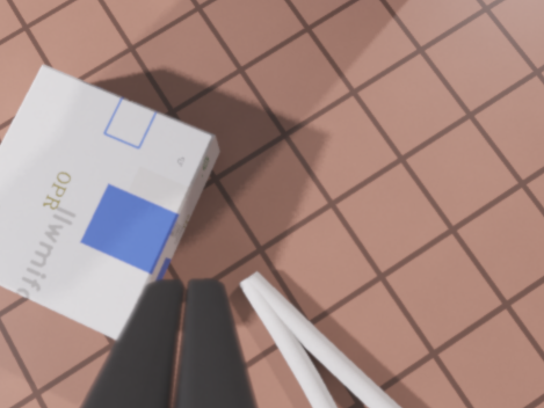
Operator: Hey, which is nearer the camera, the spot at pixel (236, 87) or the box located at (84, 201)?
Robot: the box located at (84, 201)
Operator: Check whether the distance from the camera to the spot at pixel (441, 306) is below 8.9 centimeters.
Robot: no
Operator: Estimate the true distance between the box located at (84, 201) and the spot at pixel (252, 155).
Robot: approx. 5.5 centimeters
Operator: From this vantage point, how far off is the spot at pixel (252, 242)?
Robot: approx. 18.2 centimeters
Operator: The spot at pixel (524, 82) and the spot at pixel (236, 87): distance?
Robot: approx. 9.5 centimeters
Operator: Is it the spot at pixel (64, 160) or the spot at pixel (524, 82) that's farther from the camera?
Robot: the spot at pixel (524, 82)
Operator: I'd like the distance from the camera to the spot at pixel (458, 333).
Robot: approx. 18.0 centimeters
